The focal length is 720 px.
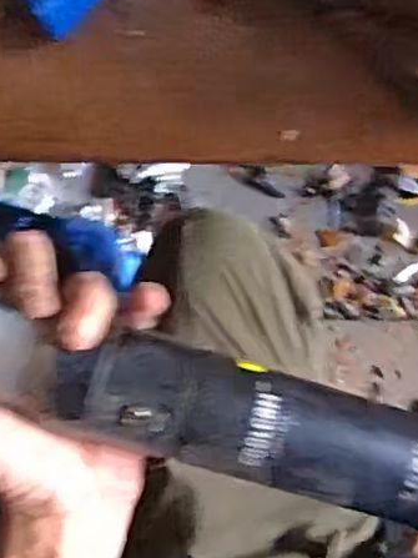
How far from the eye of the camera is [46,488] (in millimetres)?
301

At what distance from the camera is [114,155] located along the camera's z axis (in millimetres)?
466

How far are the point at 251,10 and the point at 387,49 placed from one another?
84mm

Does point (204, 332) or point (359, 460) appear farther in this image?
point (204, 332)

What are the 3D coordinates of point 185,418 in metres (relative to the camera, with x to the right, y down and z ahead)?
(-0.010, 0.058, 0.299)

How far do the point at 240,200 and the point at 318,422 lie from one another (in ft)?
2.95

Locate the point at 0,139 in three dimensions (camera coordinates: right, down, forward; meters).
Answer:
(-0.129, -0.086, 0.472)

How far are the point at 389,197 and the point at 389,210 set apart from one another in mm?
19

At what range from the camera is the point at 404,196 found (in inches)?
44.28

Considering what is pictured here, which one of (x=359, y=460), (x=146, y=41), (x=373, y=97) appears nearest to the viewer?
(x=359, y=460)

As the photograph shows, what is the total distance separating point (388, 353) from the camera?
42.74 inches

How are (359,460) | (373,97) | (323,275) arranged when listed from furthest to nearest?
(323,275)
(373,97)
(359,460)

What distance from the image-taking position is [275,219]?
1.18 meters

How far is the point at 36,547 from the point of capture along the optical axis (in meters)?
0.31

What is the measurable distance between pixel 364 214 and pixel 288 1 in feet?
2.39

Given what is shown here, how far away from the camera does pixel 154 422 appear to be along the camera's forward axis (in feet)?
0.97

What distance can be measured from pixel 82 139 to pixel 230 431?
241 mm

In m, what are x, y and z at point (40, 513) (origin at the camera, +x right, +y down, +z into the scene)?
(-0.072, 0.100, 0.306)

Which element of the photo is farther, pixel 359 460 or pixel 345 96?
pixel 345 96

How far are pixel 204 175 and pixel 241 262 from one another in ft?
1.97

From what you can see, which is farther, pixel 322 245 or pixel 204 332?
pixel 322 245

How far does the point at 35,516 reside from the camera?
30.6cm

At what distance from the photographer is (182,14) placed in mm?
451
